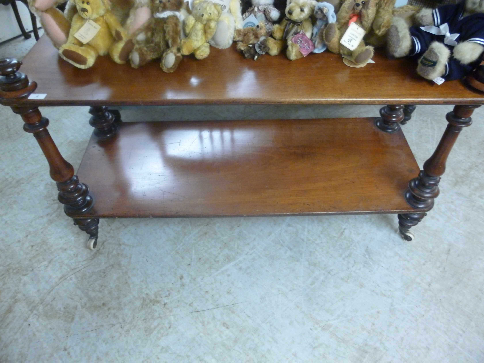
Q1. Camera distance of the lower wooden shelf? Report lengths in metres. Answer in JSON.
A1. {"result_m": 1.52}

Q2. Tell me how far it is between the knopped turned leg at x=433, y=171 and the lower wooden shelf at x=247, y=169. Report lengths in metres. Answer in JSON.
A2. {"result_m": 0.53}

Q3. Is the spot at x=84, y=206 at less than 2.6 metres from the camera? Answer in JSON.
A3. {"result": true}

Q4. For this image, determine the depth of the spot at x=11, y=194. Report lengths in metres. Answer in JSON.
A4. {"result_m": 1.71}

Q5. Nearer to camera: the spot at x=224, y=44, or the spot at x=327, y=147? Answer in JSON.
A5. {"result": "spot at x=224, y=44"}

